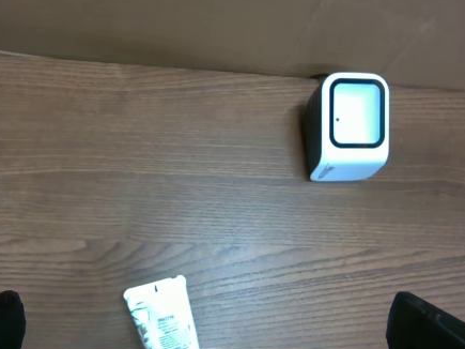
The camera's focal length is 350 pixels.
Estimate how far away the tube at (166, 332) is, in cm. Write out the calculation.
Physical size: about 6.0 cm
Edges: (141, 338), (194, 327)
Size in pixels = sqrt((194 - 141)^2 + (338 - 327)^2) = 54 px
Depth = focal length * physical size / size in pixels = 350 * 6.0 / 54 = 38.9 cm
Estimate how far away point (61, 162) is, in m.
0.445
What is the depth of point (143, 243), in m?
0.426
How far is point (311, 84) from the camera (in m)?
0.522
